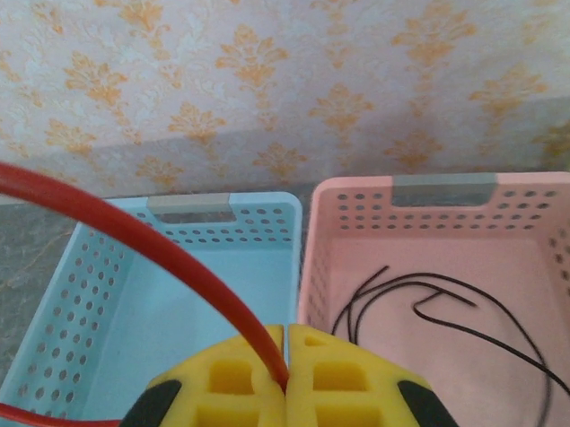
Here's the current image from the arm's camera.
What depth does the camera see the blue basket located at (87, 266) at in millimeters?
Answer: 326
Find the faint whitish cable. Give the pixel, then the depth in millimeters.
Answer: No faint whitish cable visible.
